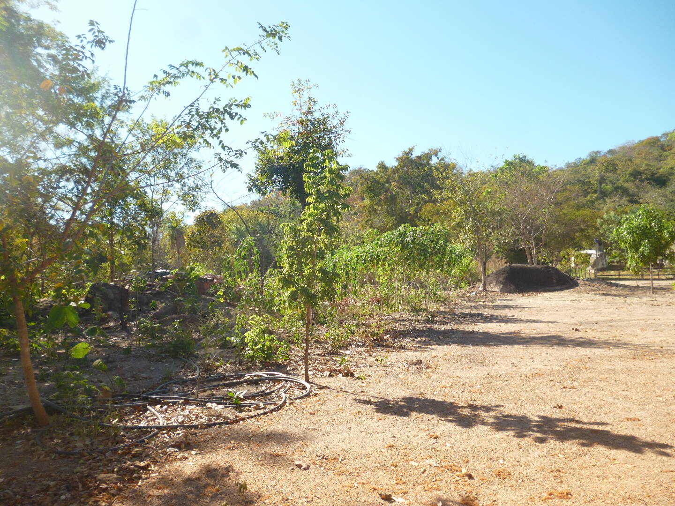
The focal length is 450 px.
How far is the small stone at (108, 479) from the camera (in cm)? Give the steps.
Endpoints: (95, 478), (121, 478)
Physical size ≈ 16.8 cm
Size in the image = 121 − 95 = 26 px
Distance = focal length × physical size / size in the image = 450 × 16.8 / 26 = 290.8 cm
